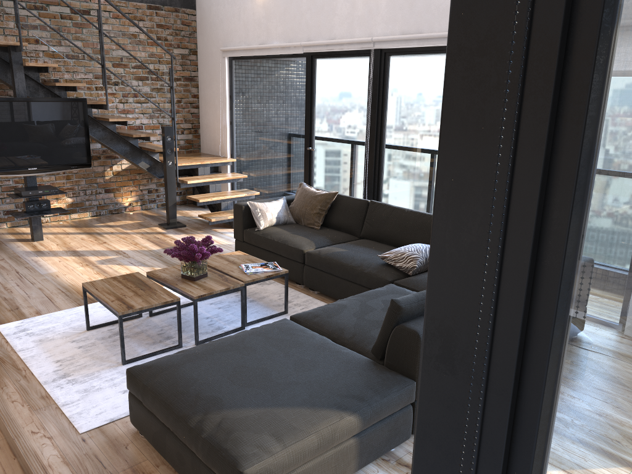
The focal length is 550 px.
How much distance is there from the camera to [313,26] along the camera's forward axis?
5817mm

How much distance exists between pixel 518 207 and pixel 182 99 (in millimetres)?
7542

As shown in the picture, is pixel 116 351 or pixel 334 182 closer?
pixel 116 351

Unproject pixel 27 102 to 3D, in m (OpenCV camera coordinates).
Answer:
(-2.88, -1.42, 5.45)

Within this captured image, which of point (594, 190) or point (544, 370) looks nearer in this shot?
point (594, 190)

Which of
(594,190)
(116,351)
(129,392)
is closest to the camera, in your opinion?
(594,190)

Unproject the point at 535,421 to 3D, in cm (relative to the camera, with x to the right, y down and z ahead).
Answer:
(26, 21, 65)

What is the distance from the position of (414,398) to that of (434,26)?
134 inches

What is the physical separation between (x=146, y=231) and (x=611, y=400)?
250 inches

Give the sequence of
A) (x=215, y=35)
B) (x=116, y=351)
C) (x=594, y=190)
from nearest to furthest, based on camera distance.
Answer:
(x=594, y=190) → (x=116, y=351) → (x=215, y=35)

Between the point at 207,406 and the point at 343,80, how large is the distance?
4266 millimetres

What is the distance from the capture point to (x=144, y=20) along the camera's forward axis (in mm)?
7002

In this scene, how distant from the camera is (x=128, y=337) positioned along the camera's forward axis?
373 cm

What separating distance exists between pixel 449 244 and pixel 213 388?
1.95 metres

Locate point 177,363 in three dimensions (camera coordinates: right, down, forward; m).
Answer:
(-0.67, 0.57, 2.64)

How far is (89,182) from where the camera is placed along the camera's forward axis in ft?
22.9

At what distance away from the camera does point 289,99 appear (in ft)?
21.0

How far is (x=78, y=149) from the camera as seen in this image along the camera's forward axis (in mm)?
5895

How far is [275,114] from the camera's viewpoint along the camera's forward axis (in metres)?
6.65

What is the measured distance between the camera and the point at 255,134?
7023mm

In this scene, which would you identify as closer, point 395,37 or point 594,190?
point 594,190

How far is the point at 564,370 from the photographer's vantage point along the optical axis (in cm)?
63

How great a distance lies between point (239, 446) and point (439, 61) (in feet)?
12.9
